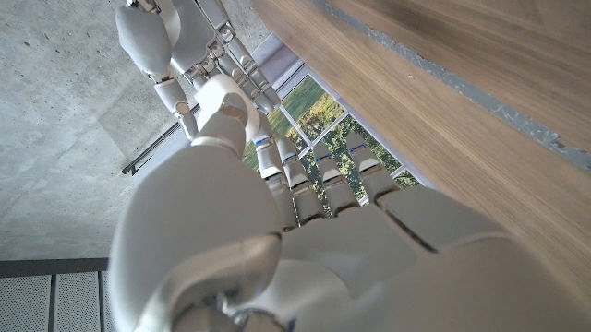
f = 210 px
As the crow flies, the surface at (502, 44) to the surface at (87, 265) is 69in.
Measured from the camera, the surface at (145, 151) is 36in away.
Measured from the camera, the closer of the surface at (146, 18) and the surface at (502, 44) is the surface at (502, 44).
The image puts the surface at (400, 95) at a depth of 13in.
